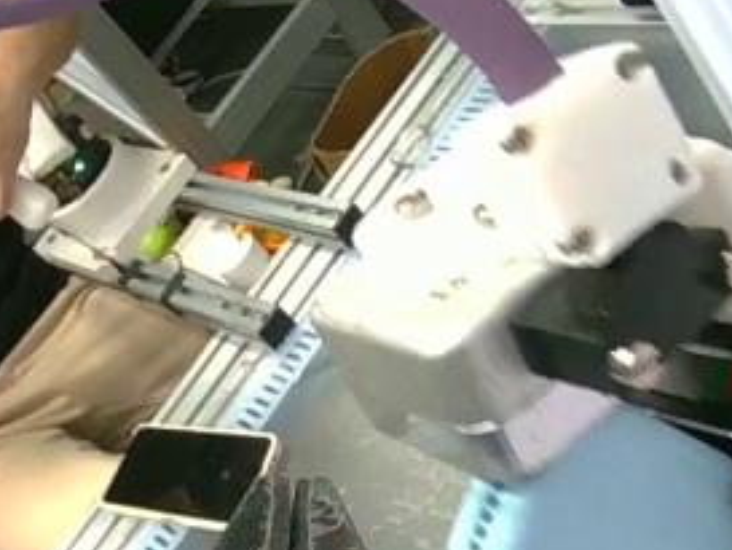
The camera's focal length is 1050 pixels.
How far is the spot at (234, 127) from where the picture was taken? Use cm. Judging by eye, the spot at (234, 127) is 240.3 cm from the camera.
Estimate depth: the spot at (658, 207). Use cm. The depth of the spot at (658, 207) is 11.7 cm.
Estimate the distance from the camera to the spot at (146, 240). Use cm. Seen from the camera, the spot at (146, 240) lies at a depth of 103.2 cm.
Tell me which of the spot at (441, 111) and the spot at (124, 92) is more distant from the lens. In terms of distance to the camera, between the spot at (441, 111) and the spot at (124, 92) the larger belongs to the spot at (124, 92).
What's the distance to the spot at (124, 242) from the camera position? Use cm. The depth of the spot at (124, 242) is 102.4 cm.
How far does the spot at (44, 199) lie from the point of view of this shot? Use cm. The distance between the lens and the spot at (44, 199) is 103.1 cm.
